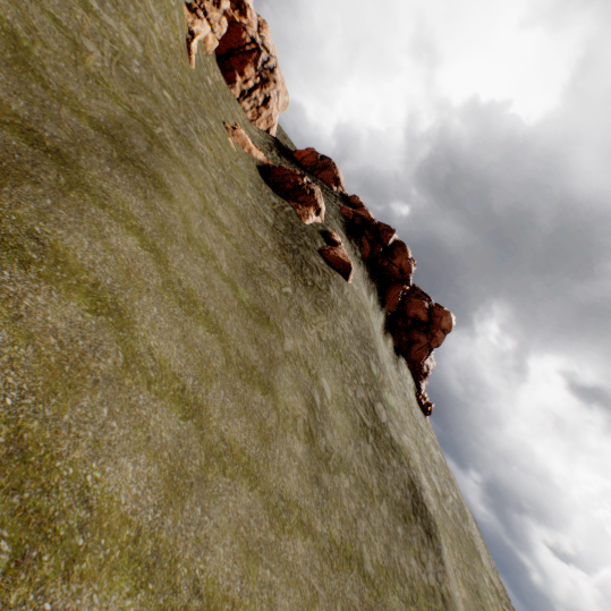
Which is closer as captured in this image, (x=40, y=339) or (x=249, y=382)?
(x=40, y=339)

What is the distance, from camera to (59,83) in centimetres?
1040

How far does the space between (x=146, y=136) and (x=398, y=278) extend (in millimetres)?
27090

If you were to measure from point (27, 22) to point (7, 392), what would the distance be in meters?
11.5

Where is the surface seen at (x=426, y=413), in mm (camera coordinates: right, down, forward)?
(13186, 11555, 39039)

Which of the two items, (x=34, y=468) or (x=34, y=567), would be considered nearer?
(x=34, y=567)

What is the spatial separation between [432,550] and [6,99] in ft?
76.7

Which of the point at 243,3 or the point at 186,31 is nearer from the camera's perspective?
the point at 186,31

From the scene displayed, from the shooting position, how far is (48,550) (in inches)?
184

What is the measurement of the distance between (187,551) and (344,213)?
31573 mm

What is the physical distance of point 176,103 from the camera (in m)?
18.4

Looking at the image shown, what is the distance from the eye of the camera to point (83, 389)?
5.97m

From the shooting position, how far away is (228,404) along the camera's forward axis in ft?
33.8

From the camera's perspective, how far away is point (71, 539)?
197 inches

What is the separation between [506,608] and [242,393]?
155 feet

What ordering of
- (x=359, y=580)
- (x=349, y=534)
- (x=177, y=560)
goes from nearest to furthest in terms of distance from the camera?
(x=177, y=560)
(x=359, y=580)
(x=349, y=534)

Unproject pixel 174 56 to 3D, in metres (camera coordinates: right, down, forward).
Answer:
(-7.81, -14.95, 21.51)

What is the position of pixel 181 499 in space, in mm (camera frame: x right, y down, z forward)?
(-2365, 3734, 7299)

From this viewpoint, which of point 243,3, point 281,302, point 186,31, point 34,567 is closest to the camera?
point 34,567

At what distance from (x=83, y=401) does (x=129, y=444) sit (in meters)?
1.15

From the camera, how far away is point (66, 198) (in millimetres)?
7757

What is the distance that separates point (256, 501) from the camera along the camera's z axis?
384 inches

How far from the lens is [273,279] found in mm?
18118
